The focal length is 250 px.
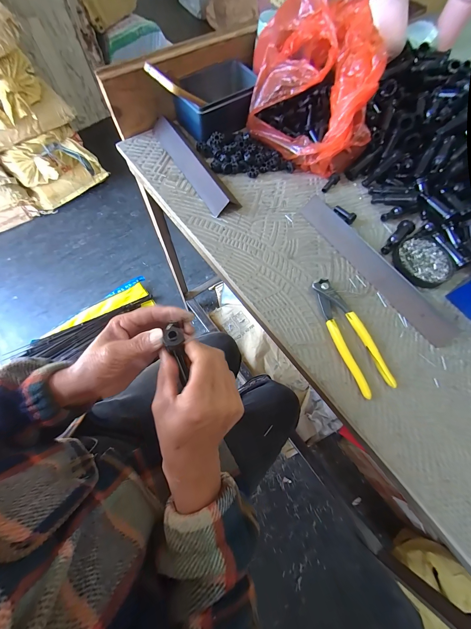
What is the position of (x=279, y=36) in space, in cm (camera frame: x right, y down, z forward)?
(7.4, -46.8, 41.9)

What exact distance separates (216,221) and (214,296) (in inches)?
33.83

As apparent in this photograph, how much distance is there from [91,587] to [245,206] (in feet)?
1.519

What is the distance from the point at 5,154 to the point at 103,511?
64.10 inches

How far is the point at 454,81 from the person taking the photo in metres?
0.440

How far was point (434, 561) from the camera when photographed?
0.737 meters

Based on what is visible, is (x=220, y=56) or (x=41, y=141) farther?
(x=41, y=141)

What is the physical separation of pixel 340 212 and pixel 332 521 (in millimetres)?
1063

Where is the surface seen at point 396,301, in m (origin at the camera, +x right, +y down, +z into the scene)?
(0.232, -0.018, 0.360)

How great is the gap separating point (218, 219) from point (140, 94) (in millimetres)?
263

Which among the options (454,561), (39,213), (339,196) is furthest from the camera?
(39,213)

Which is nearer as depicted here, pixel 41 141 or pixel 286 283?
pixel 286 283

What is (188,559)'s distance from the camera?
21.3 cm

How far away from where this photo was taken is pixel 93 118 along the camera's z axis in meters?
1.769

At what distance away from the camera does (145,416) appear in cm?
44.5

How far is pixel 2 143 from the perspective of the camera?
1.130 meters

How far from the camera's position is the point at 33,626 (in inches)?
5.46

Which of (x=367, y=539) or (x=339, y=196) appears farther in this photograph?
(x=367, y=539)

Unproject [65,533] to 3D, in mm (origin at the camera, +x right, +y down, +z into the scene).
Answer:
(-131, 169, 193)

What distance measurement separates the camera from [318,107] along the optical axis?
0.452 meters

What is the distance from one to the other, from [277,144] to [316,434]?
970 mm

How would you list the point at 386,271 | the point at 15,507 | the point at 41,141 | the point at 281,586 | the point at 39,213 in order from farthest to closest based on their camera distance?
the point at 39,213, the point at 41,141, the point at 281,586, the point at 386,271, the point at 15,507

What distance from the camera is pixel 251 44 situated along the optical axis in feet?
1.559
